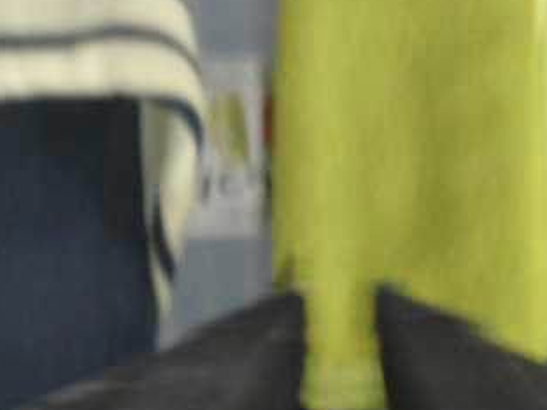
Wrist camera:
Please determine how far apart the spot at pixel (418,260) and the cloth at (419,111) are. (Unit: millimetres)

40 millimetres.

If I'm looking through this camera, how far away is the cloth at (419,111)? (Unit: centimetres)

29.7 centimetres.

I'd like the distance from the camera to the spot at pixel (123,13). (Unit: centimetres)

28.1 centimetres.

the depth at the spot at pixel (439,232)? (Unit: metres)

0.289 metres.

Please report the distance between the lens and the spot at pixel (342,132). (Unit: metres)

0.298 metres.

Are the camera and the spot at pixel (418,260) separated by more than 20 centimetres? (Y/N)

Y.

